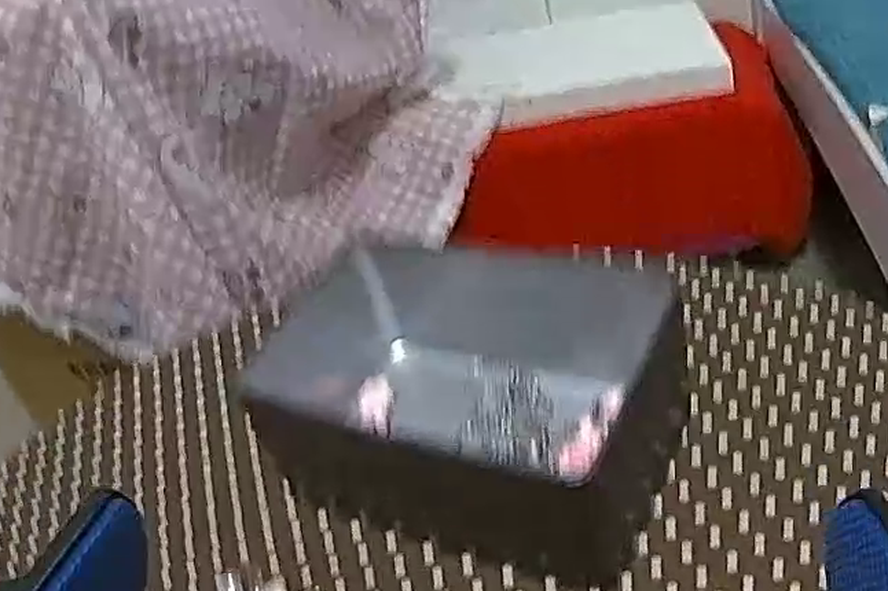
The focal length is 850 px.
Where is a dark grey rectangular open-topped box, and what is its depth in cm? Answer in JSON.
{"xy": [496, 404], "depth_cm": 35.4}
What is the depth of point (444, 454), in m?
0.258
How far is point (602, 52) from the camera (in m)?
1.371
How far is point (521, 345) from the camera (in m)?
0.354
